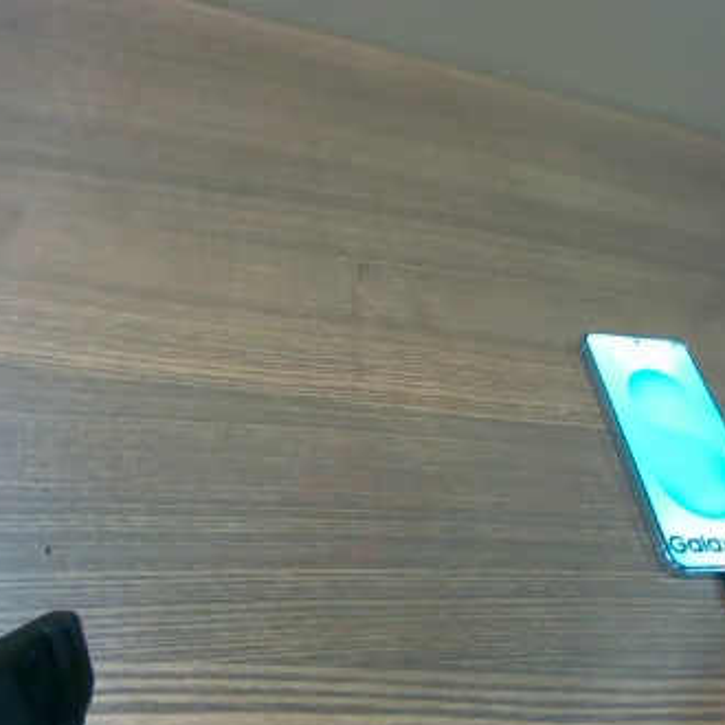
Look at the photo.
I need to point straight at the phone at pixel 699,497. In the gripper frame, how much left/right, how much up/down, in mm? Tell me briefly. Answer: You'd move 123 millimetres right and 120 millimetres down.
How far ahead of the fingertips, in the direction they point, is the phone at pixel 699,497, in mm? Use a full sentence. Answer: Moving straight along its axis, the tool tip reaches the level of the phone at pixel 699,497 after 213 millimetres.
